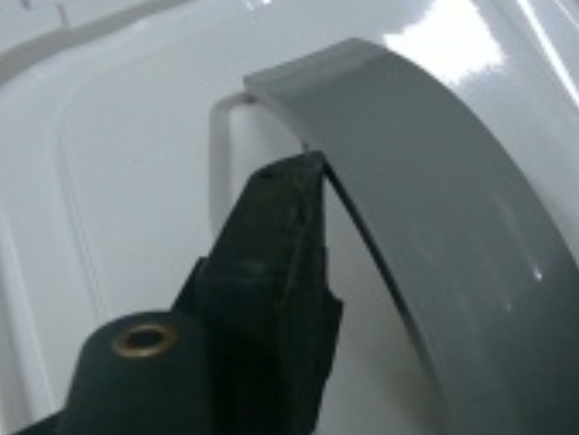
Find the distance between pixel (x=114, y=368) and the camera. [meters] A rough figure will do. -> 0.07 m.
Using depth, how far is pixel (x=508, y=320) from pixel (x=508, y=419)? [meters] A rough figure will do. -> 0.01 m.
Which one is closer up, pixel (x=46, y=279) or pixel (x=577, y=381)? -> Pixel (x=577, y=381).
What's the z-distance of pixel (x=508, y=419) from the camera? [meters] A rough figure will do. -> 0.09 m.
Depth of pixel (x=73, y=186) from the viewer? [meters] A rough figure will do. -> 0.26 m.
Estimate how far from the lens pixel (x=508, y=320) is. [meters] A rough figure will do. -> 0.09 m.
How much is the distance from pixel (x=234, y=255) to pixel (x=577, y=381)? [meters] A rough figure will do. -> 0.05 m.
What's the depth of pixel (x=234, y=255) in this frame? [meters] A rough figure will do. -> 0.08 m.
